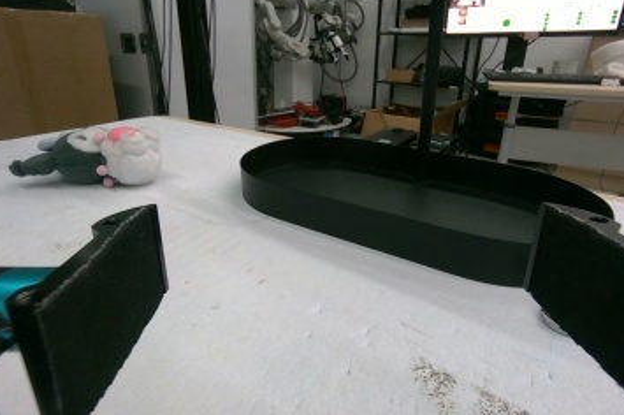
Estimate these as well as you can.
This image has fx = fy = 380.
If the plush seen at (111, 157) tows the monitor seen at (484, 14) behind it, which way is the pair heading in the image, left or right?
left
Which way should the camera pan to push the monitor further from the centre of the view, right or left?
left
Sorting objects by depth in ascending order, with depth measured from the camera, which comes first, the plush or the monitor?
the plush
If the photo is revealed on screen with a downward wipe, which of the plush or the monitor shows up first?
the monitor
